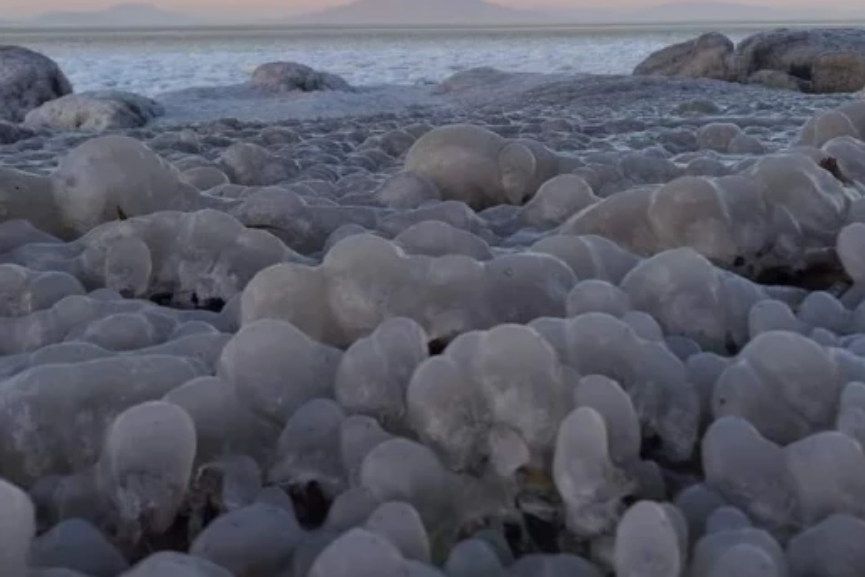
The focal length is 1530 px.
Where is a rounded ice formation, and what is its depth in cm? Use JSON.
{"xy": [481, 166], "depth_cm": 244.7}
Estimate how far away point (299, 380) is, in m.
1.842
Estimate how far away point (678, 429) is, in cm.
182.9
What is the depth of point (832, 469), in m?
1.770
